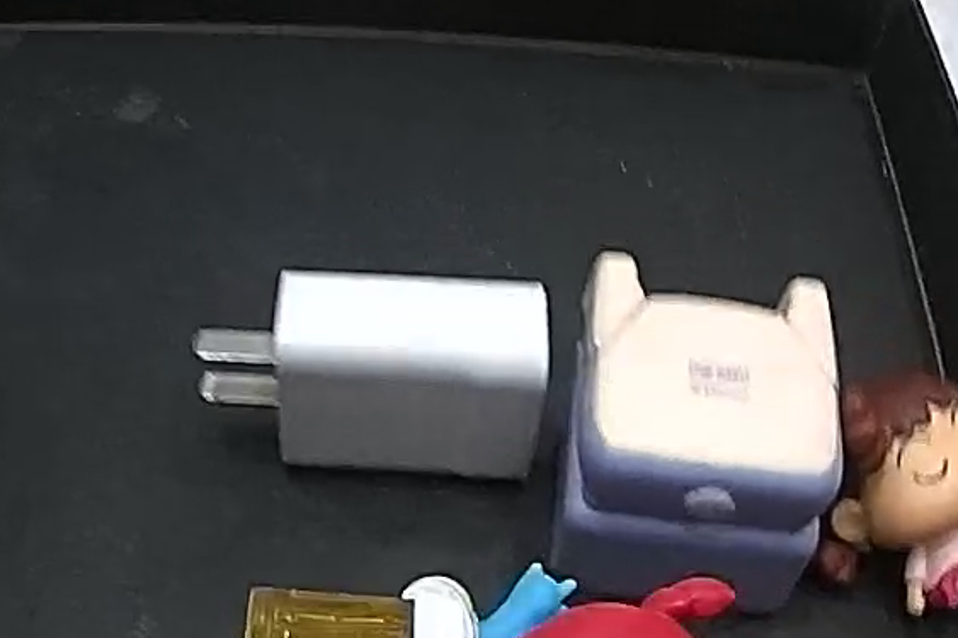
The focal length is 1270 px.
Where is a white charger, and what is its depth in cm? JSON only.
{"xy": [410, 371], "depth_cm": 21.5}
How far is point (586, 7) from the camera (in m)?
0.313
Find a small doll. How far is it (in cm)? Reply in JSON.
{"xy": [931, 487], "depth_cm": 21.5}
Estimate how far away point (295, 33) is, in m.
0.316
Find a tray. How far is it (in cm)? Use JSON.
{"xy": [51, 451], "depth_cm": 23.6}
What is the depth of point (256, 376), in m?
0.230
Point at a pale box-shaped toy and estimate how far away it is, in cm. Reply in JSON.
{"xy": [700, 451], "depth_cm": 19.9}
